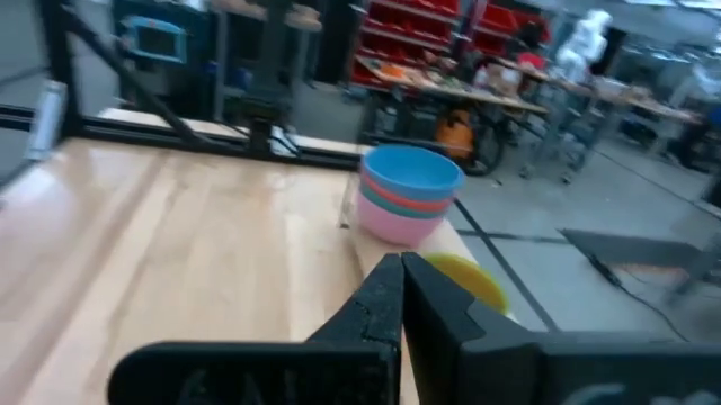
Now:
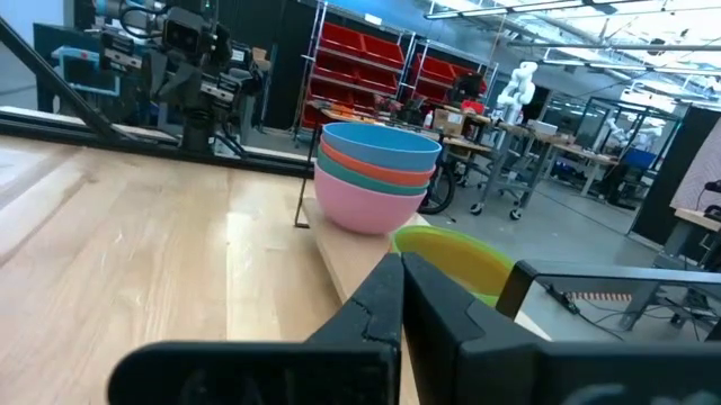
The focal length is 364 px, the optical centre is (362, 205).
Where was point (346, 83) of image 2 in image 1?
[397, 36]
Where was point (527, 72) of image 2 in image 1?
[595, 24]
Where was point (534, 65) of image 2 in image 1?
[604, 15]
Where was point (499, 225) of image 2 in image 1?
[549, 189]
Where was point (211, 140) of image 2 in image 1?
[271, 140]
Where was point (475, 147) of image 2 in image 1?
[530, 108]
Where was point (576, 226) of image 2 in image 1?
[635, 192]
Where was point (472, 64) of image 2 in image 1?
[535, 10]
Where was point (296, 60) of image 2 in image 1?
[346, 9]
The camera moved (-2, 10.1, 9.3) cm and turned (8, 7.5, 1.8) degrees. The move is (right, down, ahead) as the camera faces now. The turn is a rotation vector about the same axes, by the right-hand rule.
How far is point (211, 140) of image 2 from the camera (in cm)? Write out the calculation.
In image 1: (271, 140)
Lens distortion: small
Corrected for the turn = (271, 140) rotated by (-8, -7.5, -1.8) degrees = (219, 194)
Shift in y = 194 − 140 = 54 px
Pixels from centre = 194 − 205 = -11 px
Depth = (focal length × move down − pixels from centre × move ahead) ÷ shift = (364 × 10.1 − (-11) × 9.3) ÷ 54 = (3676.4 − (-102.3)) ÷ 54 = 3778.7 ÷ 54 = 70.0 cm
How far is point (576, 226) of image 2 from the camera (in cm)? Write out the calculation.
In image 1: (635, 192)
Lens distortion: small
Corrected for the turn = (635, 192) rotated by (-8, -7.5, -1.8) degrees = (568, 235)
Shift in y = 235 − 226 = 9 px, too small to triangulate
Depth by eye ≈ 430.3 cm
